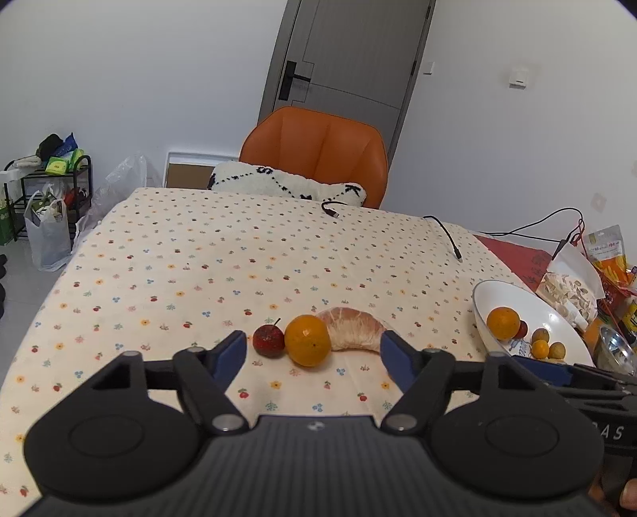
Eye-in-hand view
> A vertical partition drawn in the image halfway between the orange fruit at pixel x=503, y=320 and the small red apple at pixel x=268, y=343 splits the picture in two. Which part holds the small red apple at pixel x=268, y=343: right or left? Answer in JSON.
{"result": "left"}
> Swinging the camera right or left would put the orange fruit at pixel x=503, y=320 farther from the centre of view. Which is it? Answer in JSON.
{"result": "left"}
